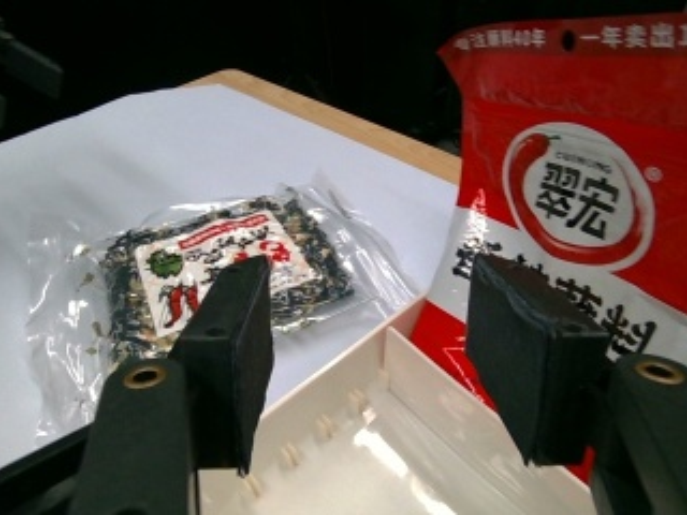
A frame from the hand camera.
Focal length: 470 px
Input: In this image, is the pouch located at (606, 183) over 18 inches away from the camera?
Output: No
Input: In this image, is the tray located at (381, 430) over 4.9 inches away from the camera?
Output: Yes
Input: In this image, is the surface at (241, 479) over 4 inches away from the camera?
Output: Yes
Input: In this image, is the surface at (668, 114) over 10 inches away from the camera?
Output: No
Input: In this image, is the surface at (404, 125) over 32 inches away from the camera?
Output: Yes
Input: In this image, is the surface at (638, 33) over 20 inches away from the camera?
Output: No
